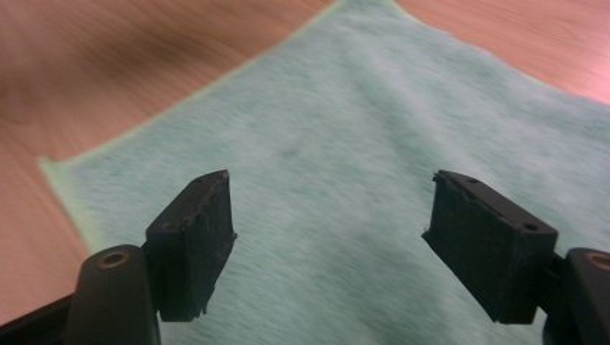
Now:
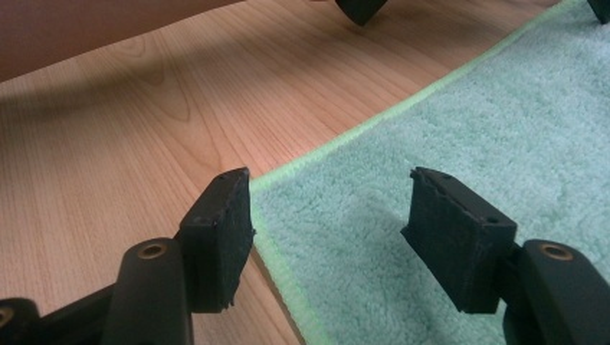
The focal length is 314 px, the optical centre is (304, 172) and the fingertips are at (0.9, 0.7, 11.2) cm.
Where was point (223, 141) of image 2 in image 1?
[58, 136]
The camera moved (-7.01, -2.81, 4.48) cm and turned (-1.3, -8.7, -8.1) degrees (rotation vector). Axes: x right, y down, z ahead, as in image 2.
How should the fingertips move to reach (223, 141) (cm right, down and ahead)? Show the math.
Match in image 1: (58, 136)
Lens distortion: small
Without the rotation = (58, 136) rotated by (1.3, 8.7, 8.1) degrees = (133, 105)
Disparity in x = 133 - 223 = -90 px
Pixels from centre = 133 - 304 = -171 px
Depth = (focal length * move right - pixels from centre * move ahead) / disparity = (314 * (-7.01) - (-171) * 4.48) / (-90) = (-2201.14 - (-766.08)) / (-90) = -1435.06 / (-90) = 15.9 cm
Right of the camera = (x - centre x) * depth / focal length = (223 - 304) * 15.9 / 314 = -4.1 cm
Down from the camera = (y - centre y) * depth / focal length = (141 - 172) * 15.9 / 314 = -1.6 cm
Offset = (right, down, depth) - fingertips = (-4.1, -1.6, 15.9) - (0.9, 0.7, 11.2) = (-5.0, -2.3, 4.7) cm
Between the fingers? no
